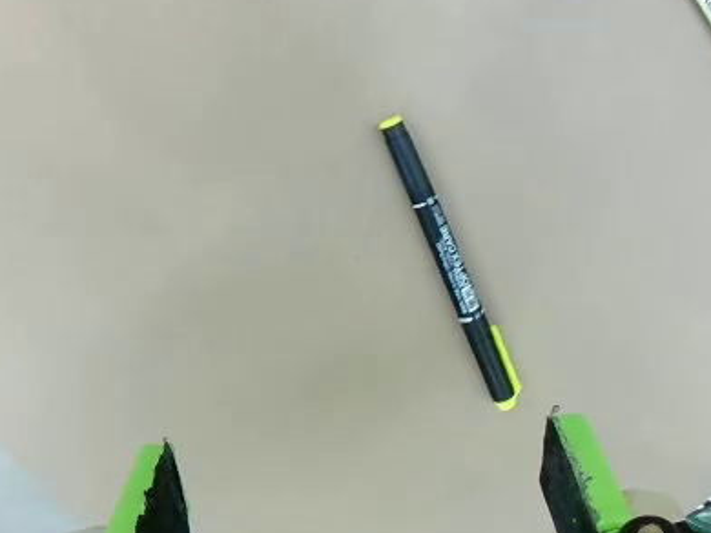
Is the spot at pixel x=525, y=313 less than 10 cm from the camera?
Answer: No.
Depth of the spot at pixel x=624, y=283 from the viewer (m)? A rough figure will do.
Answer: Looks like 0.27 m.
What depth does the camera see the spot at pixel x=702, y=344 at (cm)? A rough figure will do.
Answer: It's 28 cm away.
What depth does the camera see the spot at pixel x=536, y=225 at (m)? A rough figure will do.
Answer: It's about 0.26 m away.
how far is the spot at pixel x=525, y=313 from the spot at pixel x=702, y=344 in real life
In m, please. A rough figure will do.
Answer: Around 0.09 m, point to point.
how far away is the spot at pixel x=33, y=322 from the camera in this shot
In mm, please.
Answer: It's roughly 280 mm from the lens.
